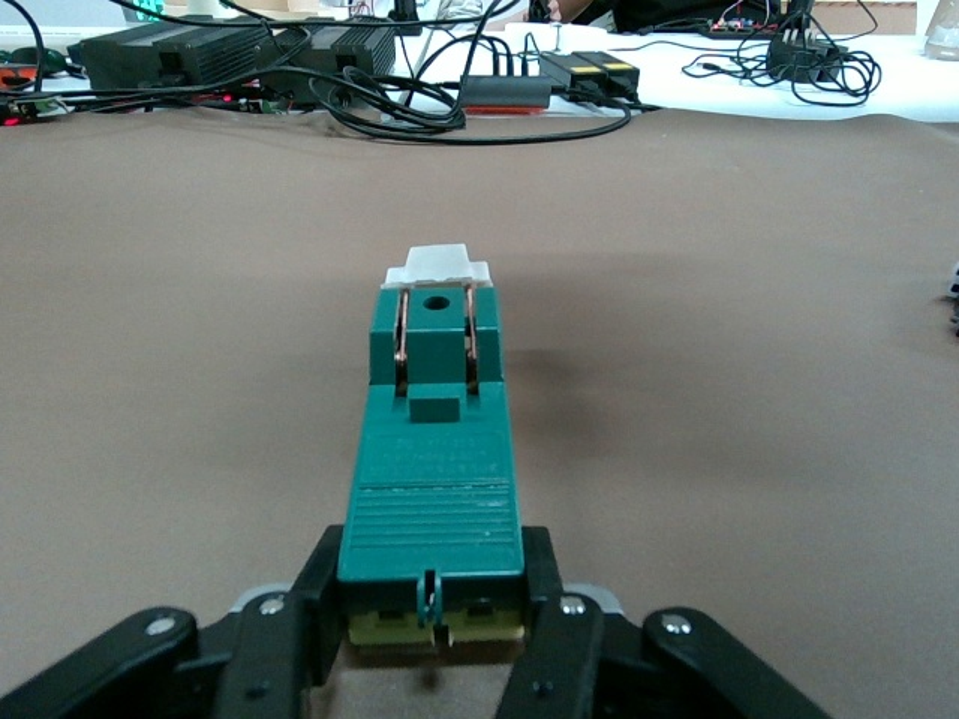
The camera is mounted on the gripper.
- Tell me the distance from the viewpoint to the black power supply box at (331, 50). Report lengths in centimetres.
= 57.9
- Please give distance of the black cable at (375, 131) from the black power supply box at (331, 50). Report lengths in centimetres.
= 15.6
